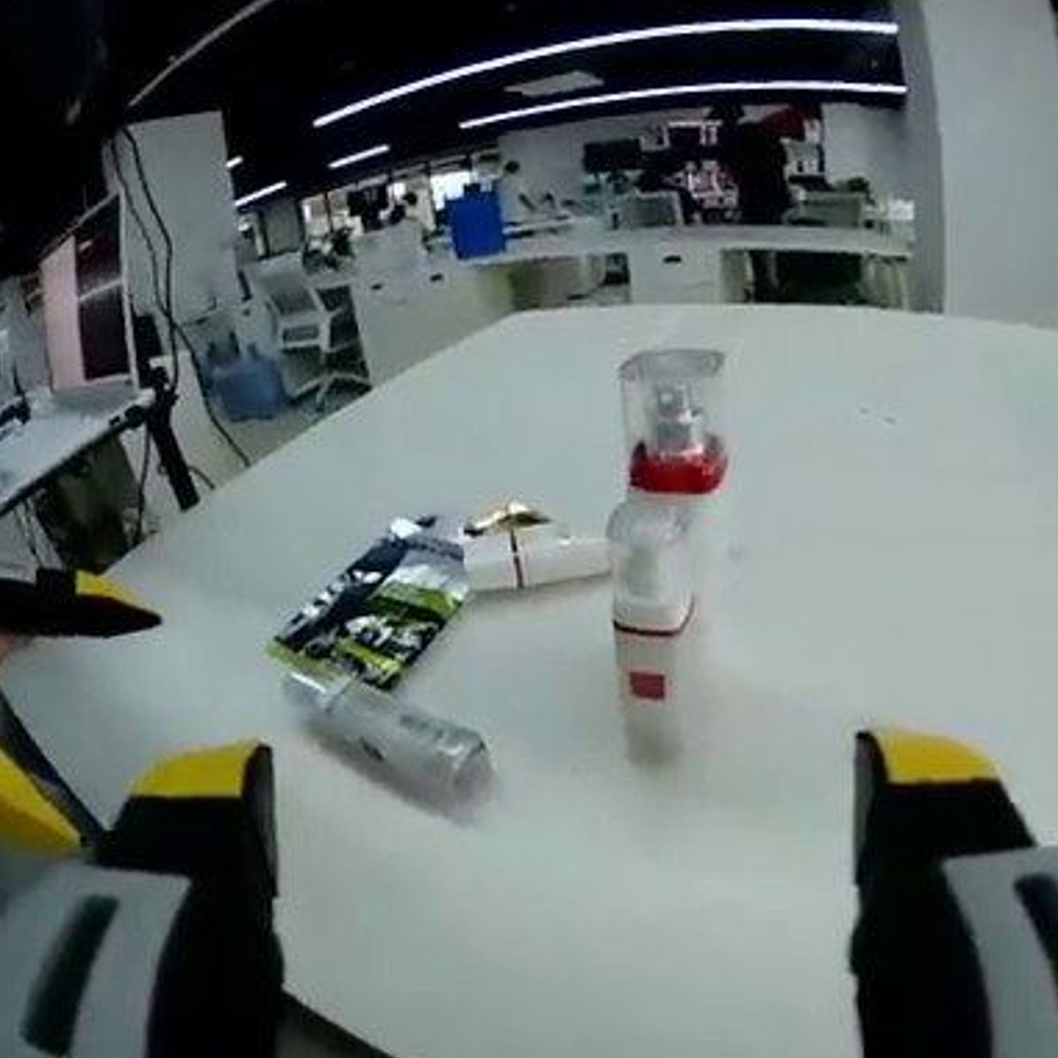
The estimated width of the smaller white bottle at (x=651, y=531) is 0.028 m.
